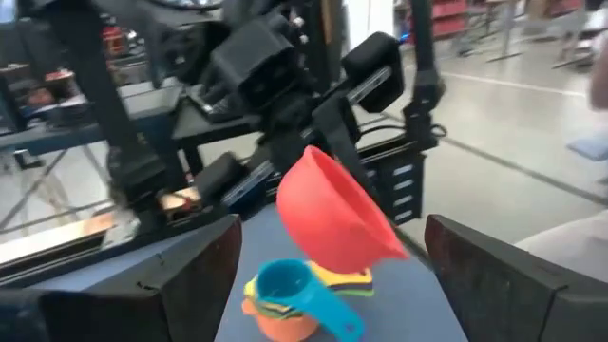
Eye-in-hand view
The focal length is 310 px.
I need the blue cup seen at column 290, row 286 lined up with the gripper without moving the gripper. Should I move it left or right, as it appears in the image?
right

Tell me: is the red measuring cup seen at column 336, row 224 closer to or farther from the camera than the blue cup seen at column 290, row 286?
closer

Does the red measuring cup lie within 2cm of the gripper's aim line?
Yes.

Which way in the image, up or down, should the robot move the blue cup seen at column 290, row 286 to put it at the red measuring cup seen at column 336, row 224?
up

